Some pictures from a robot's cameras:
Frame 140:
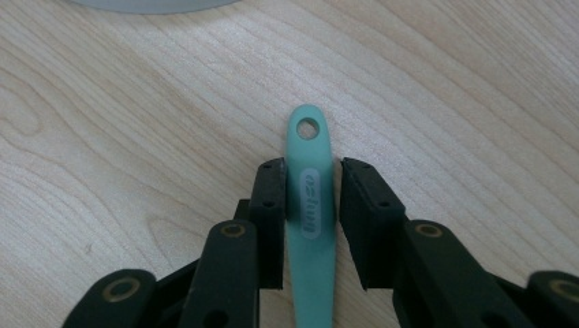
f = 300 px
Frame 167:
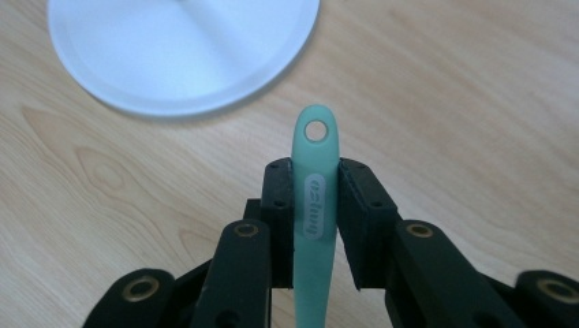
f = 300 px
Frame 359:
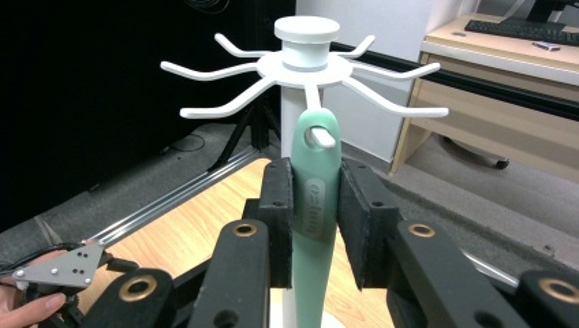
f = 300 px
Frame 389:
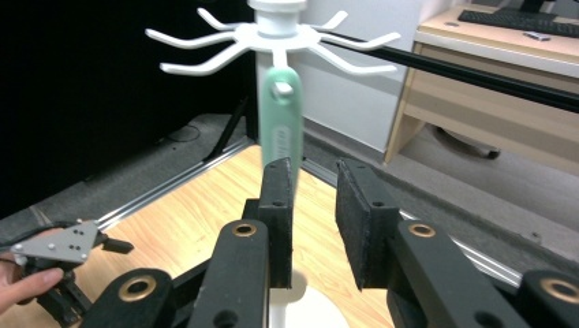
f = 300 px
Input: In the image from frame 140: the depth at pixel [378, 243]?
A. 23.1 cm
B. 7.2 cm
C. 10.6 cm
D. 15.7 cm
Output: B.
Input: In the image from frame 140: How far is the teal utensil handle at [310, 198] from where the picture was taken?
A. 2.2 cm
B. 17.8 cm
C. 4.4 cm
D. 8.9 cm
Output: D.
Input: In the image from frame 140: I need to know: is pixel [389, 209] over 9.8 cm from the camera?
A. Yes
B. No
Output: B.
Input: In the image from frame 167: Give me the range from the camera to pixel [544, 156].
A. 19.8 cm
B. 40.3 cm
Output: A.
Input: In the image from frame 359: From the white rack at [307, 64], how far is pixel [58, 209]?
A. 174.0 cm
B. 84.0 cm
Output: A.
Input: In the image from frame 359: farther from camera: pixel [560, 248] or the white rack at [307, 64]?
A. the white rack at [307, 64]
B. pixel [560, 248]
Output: B.
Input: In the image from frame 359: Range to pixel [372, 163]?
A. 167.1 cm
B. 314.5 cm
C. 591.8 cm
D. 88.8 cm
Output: A.
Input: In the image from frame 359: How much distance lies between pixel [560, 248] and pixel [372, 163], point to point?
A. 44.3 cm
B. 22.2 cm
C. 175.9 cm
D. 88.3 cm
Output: D.
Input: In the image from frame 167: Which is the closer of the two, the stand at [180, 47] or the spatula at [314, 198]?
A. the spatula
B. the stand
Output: A.
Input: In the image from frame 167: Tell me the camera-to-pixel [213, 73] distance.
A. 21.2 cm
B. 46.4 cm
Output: A.
